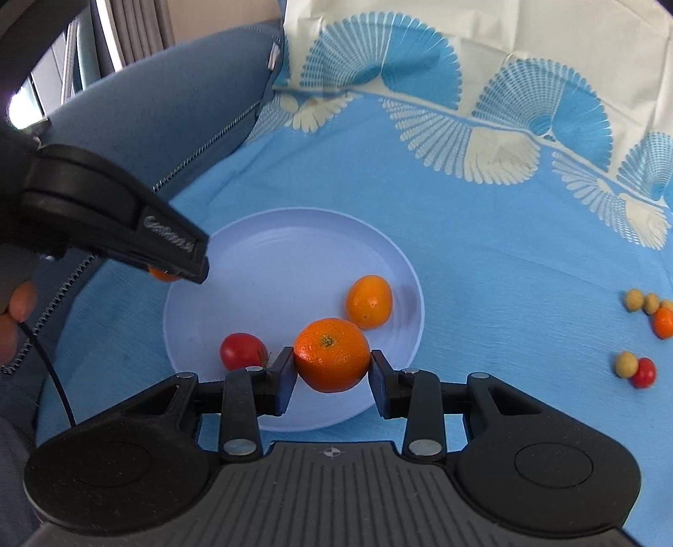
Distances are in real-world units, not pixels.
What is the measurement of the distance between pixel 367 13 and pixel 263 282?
0.445 meters

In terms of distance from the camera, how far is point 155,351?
0.703 ft

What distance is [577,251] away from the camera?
28.1 cm

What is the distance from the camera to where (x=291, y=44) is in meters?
0.407

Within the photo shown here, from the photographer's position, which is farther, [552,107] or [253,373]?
[552,107]

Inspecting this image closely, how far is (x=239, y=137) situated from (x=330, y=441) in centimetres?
41.4

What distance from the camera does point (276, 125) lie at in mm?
428

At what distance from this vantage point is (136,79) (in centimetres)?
25.8

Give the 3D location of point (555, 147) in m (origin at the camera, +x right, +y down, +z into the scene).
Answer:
(0.356, -0.215, 0.379)

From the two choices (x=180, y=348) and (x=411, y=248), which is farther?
(x=411, y=248)

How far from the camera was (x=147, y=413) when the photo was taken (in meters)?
0.072

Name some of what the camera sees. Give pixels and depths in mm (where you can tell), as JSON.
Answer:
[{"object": "small orange fruit", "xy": [663, 322]}, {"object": "yellow ball", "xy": [626, 364]}, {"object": "red cherry tomato", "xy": [241, 350], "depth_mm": 196}, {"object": "oval orange kumquat", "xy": [369, 301], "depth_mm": 216}, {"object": "patterned cloth", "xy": [504, 210], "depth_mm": 318}, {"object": "plate", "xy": [294, 243], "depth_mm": 273}]

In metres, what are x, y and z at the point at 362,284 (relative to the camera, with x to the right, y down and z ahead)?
(0.021, 0.002, 0.226)

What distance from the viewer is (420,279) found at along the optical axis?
266 millimetres

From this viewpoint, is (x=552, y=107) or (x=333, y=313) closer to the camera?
(x=333, y=313)

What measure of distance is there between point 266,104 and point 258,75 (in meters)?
0.058

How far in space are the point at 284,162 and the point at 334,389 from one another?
304 millimetres

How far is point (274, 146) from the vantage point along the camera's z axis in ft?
1.230
